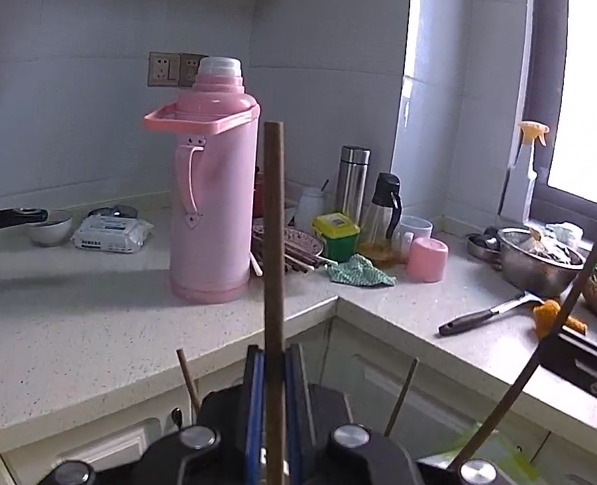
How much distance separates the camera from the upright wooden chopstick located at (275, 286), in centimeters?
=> 12.0cm
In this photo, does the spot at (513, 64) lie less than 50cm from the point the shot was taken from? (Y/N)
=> N
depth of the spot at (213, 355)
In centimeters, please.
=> 52.6cm
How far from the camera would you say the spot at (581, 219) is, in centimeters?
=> 99.0cm
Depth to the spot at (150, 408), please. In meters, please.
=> 0.509m
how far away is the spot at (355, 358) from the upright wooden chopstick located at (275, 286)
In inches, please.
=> 25.8in
